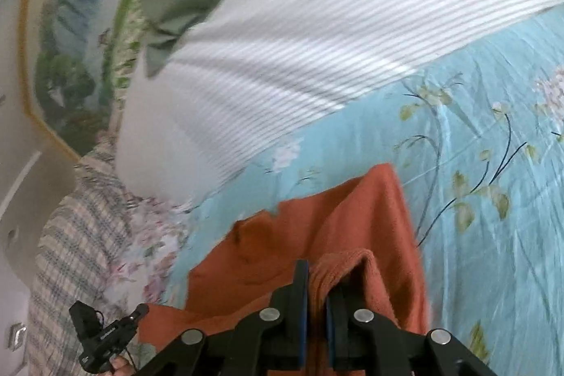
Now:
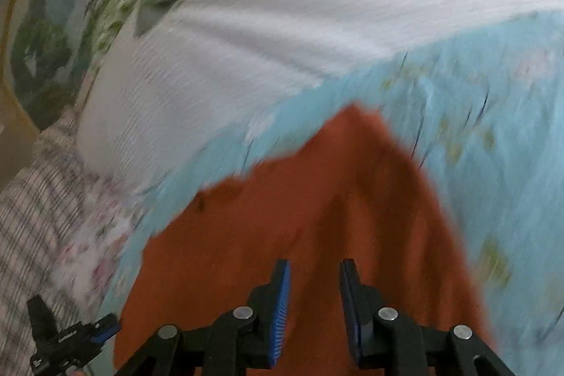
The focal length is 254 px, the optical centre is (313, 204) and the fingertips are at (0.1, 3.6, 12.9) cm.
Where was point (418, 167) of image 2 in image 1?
[430, 227]
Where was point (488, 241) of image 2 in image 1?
[479, 325]
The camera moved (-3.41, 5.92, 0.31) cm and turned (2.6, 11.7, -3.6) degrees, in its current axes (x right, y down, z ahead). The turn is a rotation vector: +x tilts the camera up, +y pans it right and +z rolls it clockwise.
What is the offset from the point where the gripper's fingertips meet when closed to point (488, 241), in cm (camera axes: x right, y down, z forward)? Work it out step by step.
In image 1: (479, 325)
Lens distortion: too large to triangulate
Depth by eye: about 12.4 cm
Right of the camera: about 10.4 cm
Down from the camera: about 2.2 cm
From the fingertips = (right, down, depth) - fingertips = (10.4, 2.2, 12.4) - (0.1, 3.6, 12.9) = (10.3, -1.4, -0.5) cm
Would the fingertips close on that exact spot? no
